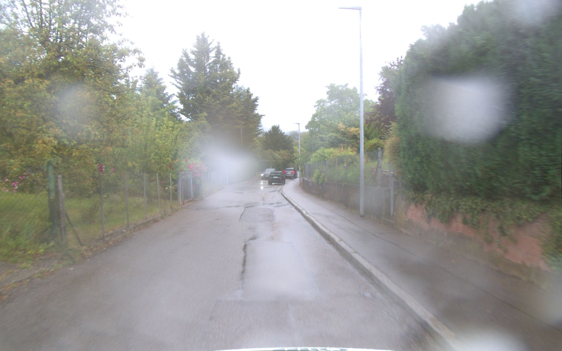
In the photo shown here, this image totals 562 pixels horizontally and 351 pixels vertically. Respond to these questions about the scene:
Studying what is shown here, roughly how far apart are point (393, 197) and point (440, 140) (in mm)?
3743

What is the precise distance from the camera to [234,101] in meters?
59.0

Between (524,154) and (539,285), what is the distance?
4.95 ft

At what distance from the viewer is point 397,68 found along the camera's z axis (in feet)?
33.1

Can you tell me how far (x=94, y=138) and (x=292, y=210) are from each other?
34.8 feet

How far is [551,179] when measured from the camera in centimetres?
541

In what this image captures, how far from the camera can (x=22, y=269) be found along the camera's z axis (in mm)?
6872

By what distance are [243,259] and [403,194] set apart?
4.58 meters

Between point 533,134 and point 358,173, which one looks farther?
point 358,173

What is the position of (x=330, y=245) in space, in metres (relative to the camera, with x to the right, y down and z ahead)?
(0.94, 1.47, 10.03)

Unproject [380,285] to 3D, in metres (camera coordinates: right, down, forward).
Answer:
(1.31, 1.47, 6.49)

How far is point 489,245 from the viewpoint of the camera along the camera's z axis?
276 inches

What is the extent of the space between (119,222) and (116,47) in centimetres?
426

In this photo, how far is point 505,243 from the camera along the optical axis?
20.8 ft

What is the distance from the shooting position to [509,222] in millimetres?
6279

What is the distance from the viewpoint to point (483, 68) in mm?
6232

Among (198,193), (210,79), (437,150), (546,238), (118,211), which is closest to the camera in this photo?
(546,238)

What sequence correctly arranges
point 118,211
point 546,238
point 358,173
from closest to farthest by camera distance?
point 546,238, point 118,211, point 358,173

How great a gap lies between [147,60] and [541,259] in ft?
24.3

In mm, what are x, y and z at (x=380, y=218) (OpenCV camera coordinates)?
(2670, 1234, 13251)

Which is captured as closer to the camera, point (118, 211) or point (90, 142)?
point (90, 142)

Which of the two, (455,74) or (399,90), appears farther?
(399,90)

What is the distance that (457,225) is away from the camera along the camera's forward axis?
8.16 m
